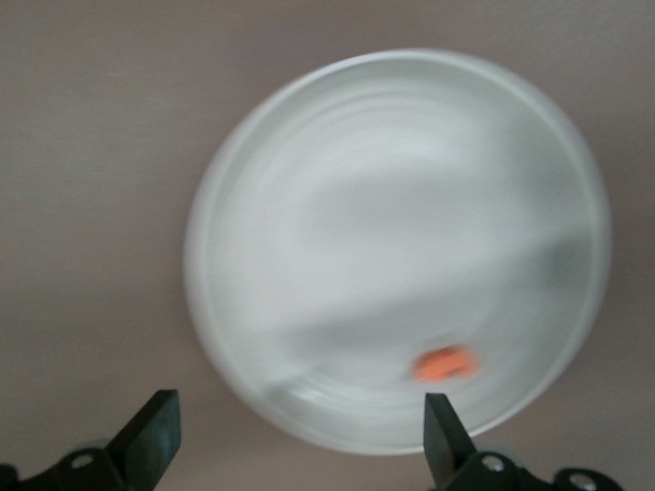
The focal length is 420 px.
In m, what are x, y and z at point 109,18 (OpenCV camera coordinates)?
(-0.103, -0.107, 0.197)

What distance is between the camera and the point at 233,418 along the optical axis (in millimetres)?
240

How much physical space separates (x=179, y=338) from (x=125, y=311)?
0.03m

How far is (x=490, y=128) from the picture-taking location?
0.653ft

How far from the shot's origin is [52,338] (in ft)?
0.75

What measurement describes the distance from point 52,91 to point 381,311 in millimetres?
198

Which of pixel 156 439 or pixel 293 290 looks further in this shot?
pixel 293 290

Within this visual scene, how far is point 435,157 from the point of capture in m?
0.21

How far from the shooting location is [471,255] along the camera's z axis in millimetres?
217

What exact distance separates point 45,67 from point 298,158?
0.13 meters

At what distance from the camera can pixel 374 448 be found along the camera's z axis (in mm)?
222

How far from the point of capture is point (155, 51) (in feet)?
0.66

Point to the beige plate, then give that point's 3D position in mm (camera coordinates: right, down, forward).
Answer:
[395,185], at (34, -30, 209)

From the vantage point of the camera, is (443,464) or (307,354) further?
(307,354)

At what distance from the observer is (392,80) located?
189 millimetres

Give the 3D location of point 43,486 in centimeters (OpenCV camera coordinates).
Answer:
(-7.0, 5.9, 10.2)

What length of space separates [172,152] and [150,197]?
2.6cm

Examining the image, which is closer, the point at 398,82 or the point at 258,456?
the point at 398,82
